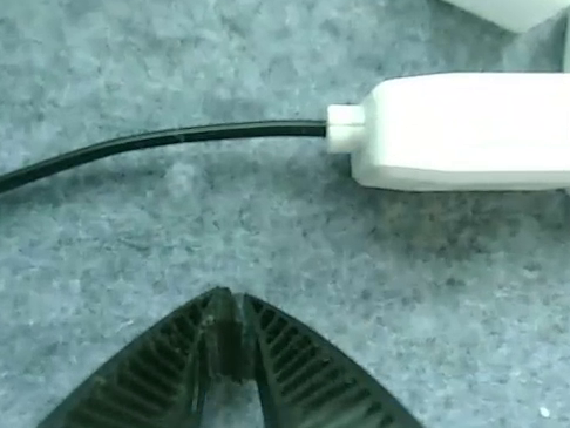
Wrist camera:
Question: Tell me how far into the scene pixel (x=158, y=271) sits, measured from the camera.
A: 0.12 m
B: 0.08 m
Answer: A

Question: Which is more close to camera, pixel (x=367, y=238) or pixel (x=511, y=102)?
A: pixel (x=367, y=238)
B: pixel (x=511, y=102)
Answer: B

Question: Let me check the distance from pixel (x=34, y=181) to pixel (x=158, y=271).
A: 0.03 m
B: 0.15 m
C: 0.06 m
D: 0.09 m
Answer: A

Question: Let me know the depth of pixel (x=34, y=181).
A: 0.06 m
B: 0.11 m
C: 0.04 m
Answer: B

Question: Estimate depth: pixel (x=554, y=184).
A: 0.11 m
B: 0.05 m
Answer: A

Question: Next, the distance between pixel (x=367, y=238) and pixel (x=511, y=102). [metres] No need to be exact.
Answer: 0.04 m.

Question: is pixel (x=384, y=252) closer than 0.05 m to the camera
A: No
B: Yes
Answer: A

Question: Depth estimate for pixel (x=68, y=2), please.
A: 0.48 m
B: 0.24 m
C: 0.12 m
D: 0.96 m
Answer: C

